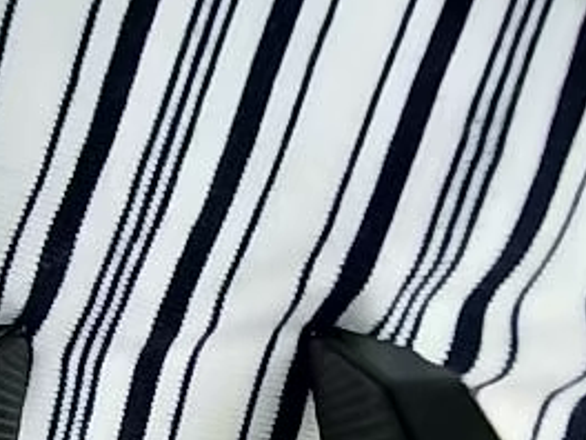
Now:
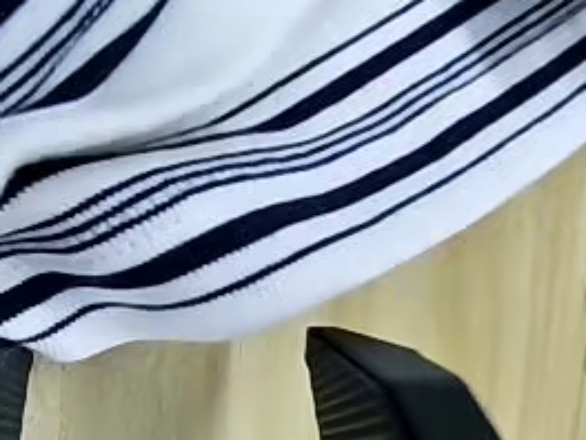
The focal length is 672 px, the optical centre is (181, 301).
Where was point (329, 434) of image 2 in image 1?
on the gripper
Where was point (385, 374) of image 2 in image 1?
on the gripper
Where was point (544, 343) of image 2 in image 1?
out of view
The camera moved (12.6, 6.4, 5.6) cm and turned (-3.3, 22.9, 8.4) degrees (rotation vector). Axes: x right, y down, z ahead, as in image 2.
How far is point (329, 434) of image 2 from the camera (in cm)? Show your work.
Match in image 1: it moves with the camera, so can't triangulate
Depth: about 9.7 cm
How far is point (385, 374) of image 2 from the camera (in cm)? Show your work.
Match in image 1: it moves with the camera, so can't triangulate
Depth: about 7.5 cm
